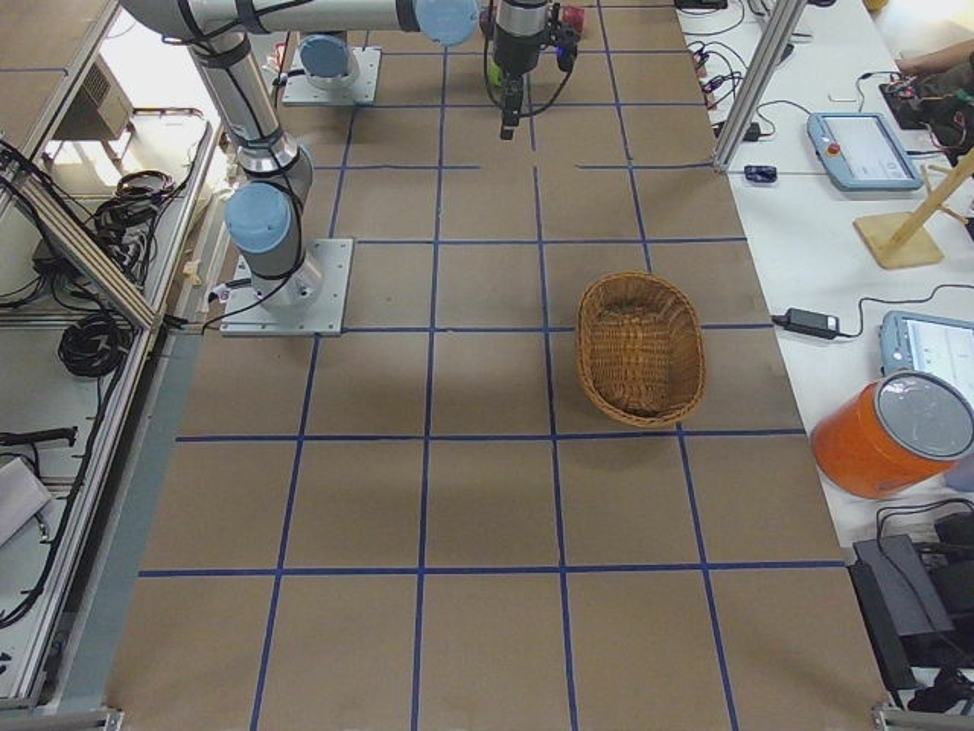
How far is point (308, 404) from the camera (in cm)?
110.2
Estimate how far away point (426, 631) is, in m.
0.90
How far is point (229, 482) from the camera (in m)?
1.02
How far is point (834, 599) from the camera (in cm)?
91.6
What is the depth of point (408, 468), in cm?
103.5
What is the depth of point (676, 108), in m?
1.53
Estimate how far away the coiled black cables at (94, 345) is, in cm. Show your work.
Physical size: about 22.3 cm
Opposite edges: (60, 345), (127, 345)
Size in pixels = 127 - 60 = 67 px
Focal length: about 560 px
Distance = focal length * physical size / size in pixels = 560 * 22.3 / 67 = 186.4 cm
